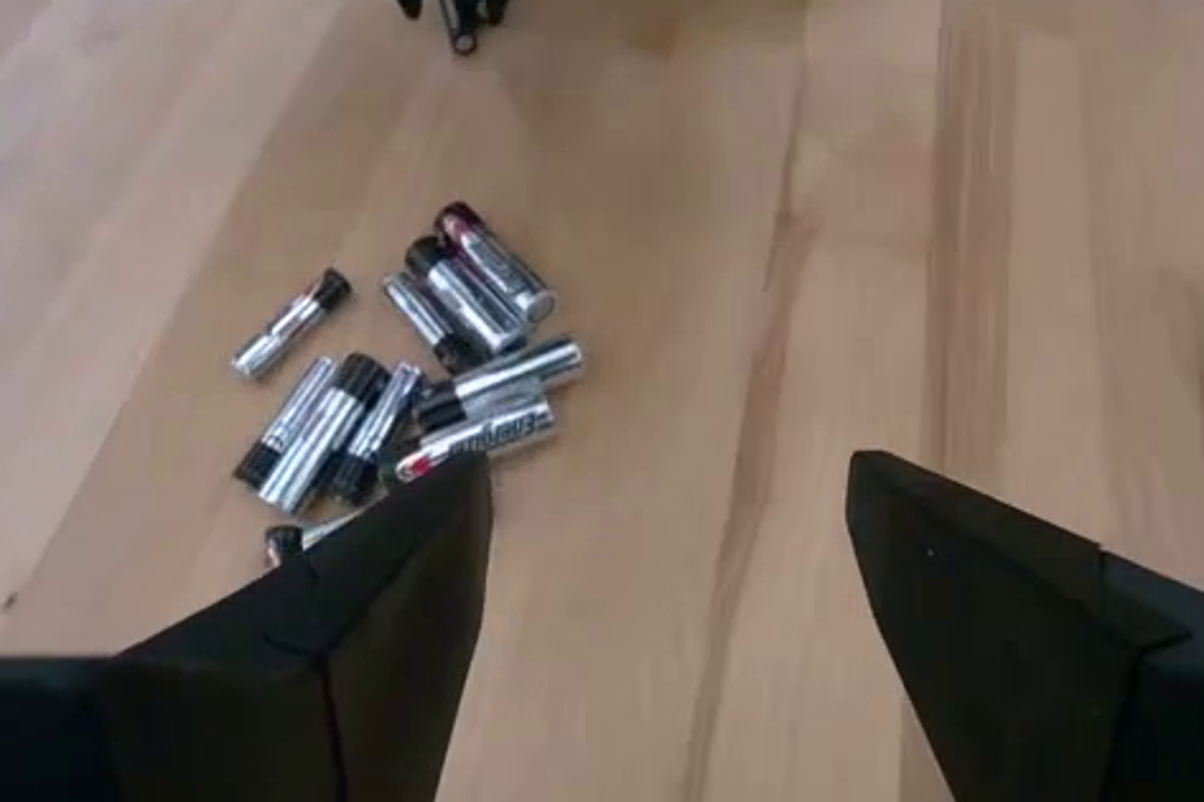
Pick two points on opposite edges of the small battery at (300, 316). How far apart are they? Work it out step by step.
True size ≈ 4.3 cm
Edges: (241, 372), (343, 276)
Apparent size = √((343 − 241)² + (372 − 276)²) = 140 px
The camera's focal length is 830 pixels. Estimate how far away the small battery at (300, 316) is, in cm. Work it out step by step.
Depth = focal length × true size ÷ apparent size = 830 × 4.3 ÷ 140 = 25.5 cm
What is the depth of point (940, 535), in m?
0.082
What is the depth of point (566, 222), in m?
0.276
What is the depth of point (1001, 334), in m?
0.240
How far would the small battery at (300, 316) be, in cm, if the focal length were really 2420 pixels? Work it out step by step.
Depth = focal length × true size ÷ apparent size = 2420 × 4.3 ÷ 140 = 74.3 cm
